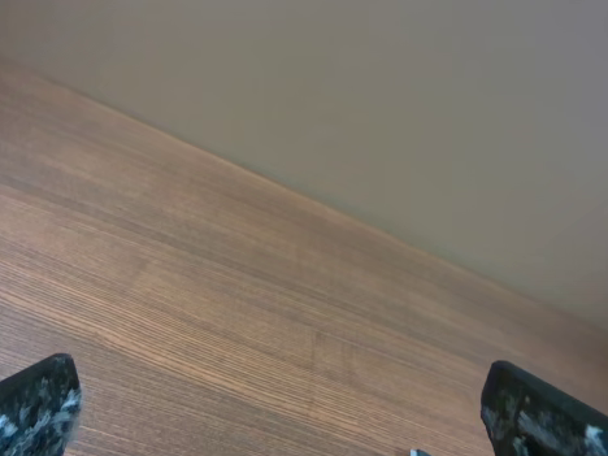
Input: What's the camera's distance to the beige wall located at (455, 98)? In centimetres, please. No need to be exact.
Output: 58 centimetres
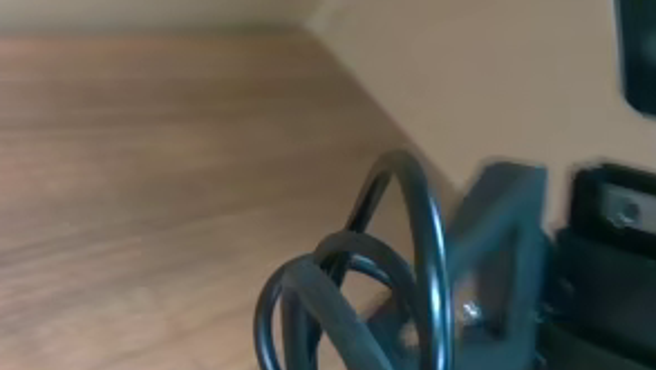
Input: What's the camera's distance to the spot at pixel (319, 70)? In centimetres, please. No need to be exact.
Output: 98 centimetres
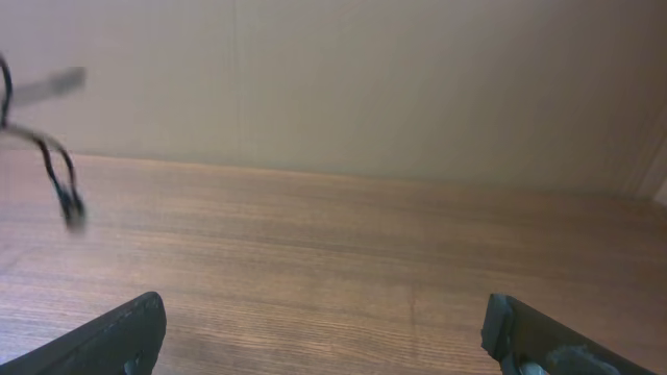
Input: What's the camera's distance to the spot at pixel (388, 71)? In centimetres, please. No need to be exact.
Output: 57 centimetres
